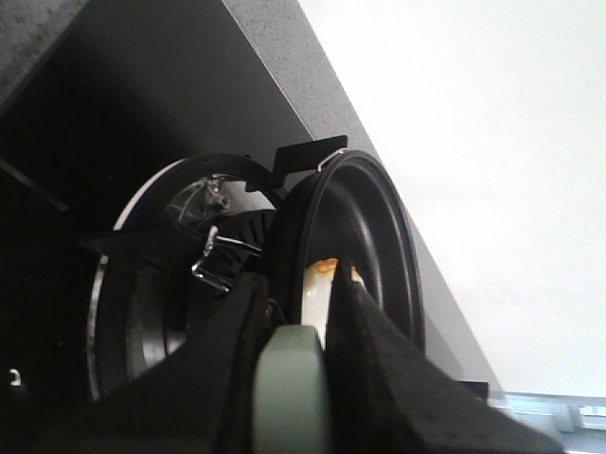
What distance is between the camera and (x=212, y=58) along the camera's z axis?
0.921 feet

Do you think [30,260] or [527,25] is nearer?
[30,260]

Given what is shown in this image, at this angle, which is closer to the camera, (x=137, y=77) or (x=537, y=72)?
(x=137, y=77)

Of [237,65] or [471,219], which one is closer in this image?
[237,65]

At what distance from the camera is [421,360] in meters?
0.08

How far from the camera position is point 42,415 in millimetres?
169

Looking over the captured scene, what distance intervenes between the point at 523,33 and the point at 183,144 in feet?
0.95

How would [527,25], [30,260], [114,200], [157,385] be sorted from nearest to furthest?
[157,385] → [30,260] → [114,200] → [527,25]

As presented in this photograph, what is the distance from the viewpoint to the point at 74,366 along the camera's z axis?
18.1cm

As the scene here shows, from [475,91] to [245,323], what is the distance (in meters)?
0.40

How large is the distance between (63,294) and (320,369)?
5.19 inches

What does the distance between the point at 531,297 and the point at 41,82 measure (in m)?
0.72

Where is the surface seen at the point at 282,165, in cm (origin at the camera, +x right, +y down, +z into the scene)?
(-1.3, -2.5, 28.2)

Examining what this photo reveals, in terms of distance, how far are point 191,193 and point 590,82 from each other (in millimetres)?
356

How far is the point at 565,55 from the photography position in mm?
381

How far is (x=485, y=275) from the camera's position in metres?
0.70

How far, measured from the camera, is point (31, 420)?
0.542ft

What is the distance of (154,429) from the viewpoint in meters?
0.06

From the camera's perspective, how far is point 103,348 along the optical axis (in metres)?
0.18

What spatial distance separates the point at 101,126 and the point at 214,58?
101 mm

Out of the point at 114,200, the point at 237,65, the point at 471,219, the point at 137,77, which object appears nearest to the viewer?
the point at 114,200

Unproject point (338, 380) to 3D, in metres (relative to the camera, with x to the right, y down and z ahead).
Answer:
(0.007, 0.036, 0.096)

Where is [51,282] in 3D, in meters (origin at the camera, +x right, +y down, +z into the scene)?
(-0.096, 0.029, 0.178)
